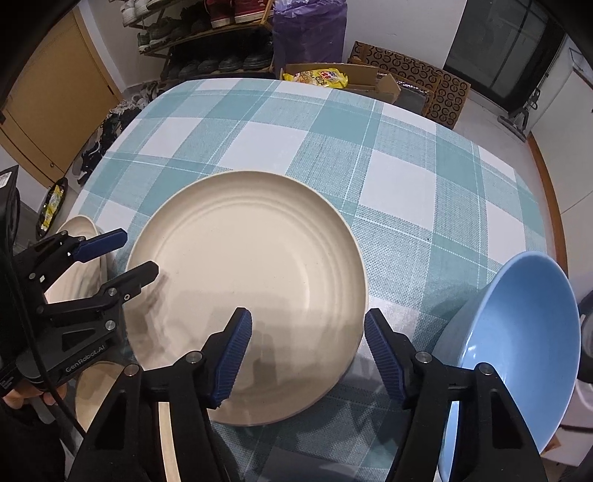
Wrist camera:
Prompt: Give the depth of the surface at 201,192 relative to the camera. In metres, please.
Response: Estimated at 0.180 metres.

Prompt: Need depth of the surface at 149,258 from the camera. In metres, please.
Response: Close to 0.169 metres.

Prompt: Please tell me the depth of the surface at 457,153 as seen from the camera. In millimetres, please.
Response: Looks like 224 millimetres.

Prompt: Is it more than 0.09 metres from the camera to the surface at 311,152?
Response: yes

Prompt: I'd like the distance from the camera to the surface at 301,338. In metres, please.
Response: It's 0.158 metres away.

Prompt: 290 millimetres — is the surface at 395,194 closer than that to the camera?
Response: yes

